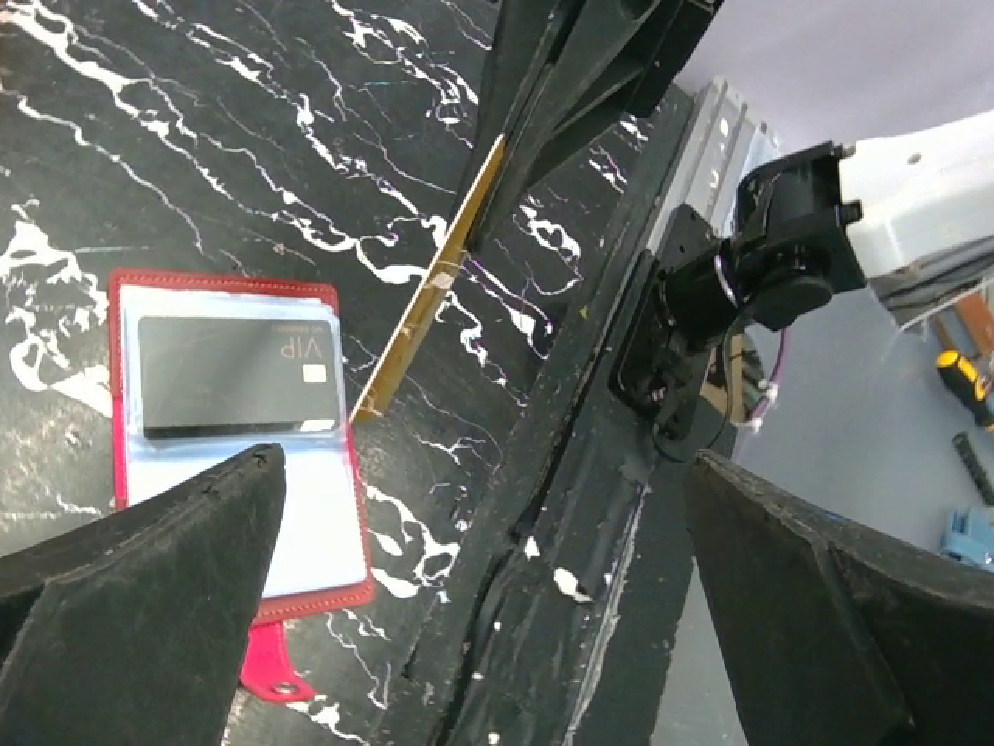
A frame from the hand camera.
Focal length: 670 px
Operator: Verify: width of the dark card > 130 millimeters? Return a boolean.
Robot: false
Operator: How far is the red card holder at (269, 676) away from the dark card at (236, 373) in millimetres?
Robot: 130
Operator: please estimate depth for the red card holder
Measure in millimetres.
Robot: 280
